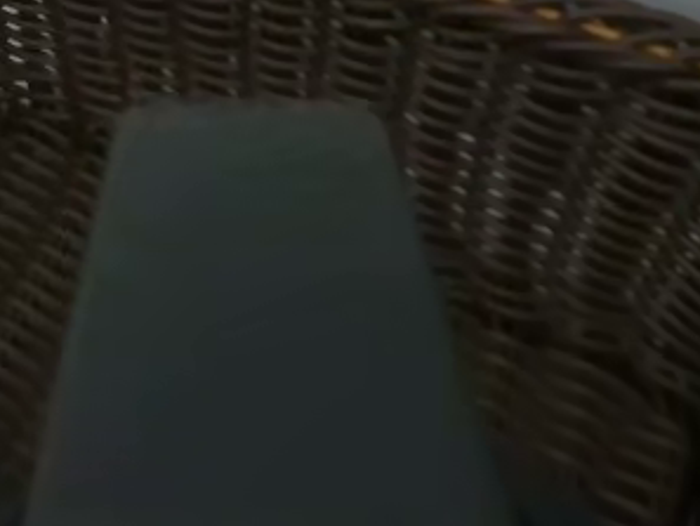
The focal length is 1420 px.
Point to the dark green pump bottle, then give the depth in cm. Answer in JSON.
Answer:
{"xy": [274, 428], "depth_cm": 9.6}

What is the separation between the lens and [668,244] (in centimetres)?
33.0

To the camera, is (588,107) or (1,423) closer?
(588,107)

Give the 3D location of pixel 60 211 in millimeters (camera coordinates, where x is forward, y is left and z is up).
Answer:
(394, 81, 14)

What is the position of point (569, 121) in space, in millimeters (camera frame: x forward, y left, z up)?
(315, -48, 31)

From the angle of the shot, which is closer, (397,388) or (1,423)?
(397,388)

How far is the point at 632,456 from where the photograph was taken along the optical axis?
14.05 inches

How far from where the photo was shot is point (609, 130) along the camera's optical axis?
0.31m

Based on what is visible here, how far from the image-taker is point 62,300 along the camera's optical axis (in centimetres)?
38.2

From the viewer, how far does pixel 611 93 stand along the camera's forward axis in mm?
305

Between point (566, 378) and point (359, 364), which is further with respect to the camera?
point (566, 378)

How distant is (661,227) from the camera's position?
1.071ft

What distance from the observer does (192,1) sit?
0.34 metres

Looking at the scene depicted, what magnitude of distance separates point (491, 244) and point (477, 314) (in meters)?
0.02

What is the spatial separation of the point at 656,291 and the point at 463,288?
5.4 centimetres

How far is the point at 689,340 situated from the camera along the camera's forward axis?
346 mm

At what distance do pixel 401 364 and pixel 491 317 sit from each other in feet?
0.90

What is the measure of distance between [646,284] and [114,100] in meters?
0.15
